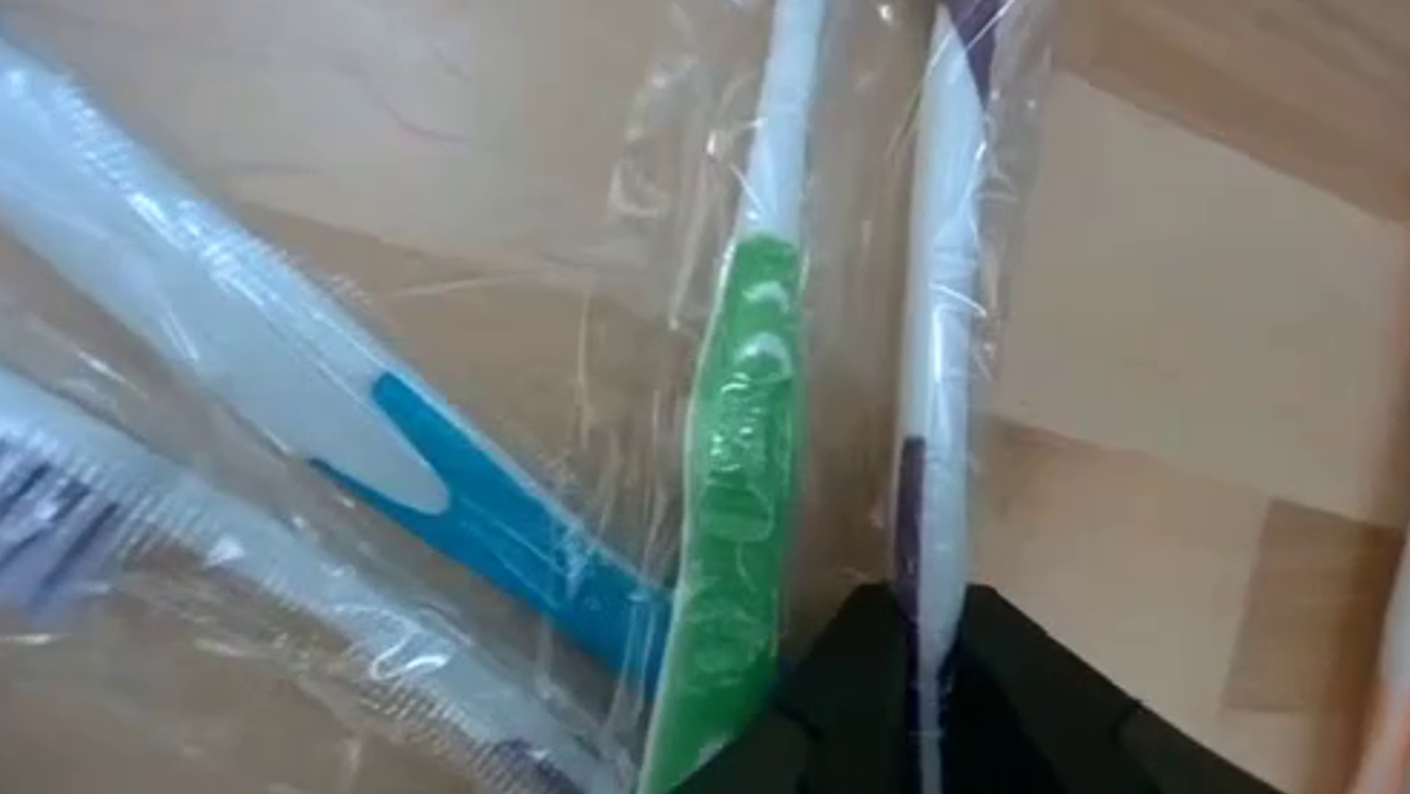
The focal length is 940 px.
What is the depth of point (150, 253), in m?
0.084
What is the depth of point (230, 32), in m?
0.086
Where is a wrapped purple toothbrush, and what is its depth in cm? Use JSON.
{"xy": [941, 288], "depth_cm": 10.5}
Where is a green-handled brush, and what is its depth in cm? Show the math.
Pixel: (737, 520)
Endpoints: (696, 371), (801, 385)
Apparent size = sqrt((801 - 696)**2 + (385 - 371)**2) = 106 px
Physical size ~ 1.1 cm
Depth = focal length * physical size / apparent size = 940 * 1.1 / 106 = 9.8 cm
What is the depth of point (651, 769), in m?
0.091
